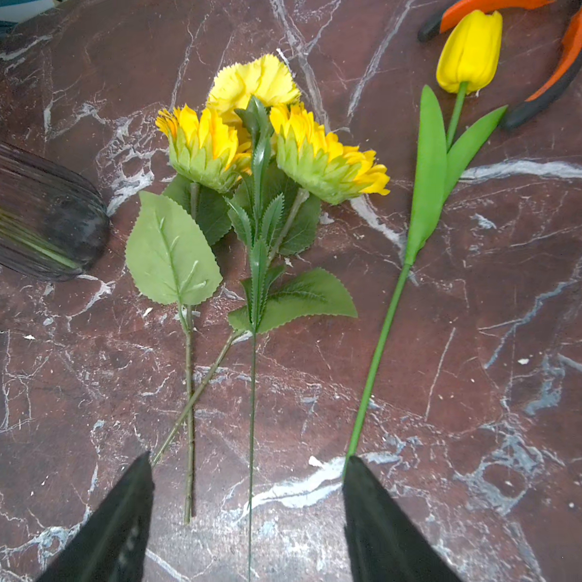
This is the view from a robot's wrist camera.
the pliers at pixel (577, 51) from gripper fingertips: 31.1 centimeters
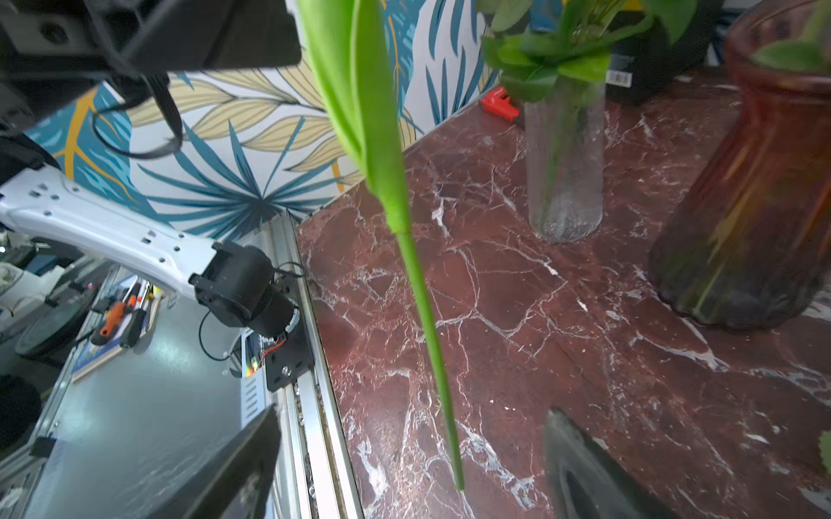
the green stem at pixel (457, 460) from gripper fingertips: 22.1 centimeters
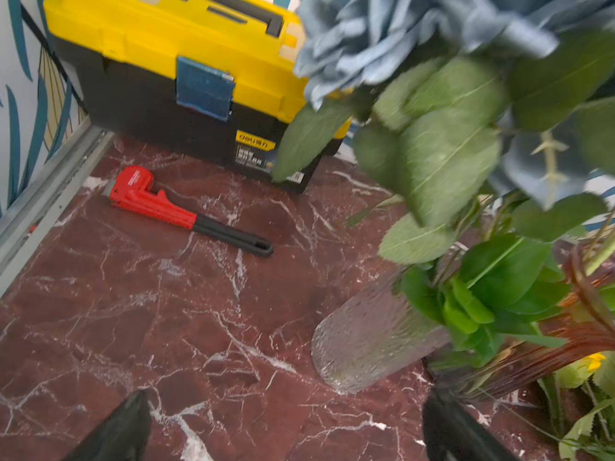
the toolbox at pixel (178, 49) from gripper fingertips: 36.2 centimeters
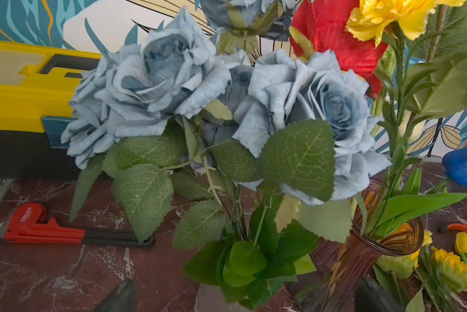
the leaf at pixel (141, 187) from gripper fingertips: 9.2 centimeters
